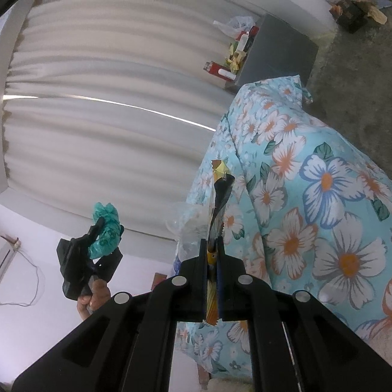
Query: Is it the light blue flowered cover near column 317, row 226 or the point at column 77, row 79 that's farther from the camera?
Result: point at column 77, row 79
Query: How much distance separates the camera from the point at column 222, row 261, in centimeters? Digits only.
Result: 9.3
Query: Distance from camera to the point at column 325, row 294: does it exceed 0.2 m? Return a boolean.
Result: false
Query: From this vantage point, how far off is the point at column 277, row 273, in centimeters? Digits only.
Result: 15.6
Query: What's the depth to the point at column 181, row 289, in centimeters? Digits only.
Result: 7.3
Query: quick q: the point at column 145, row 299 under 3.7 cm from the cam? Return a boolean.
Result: false
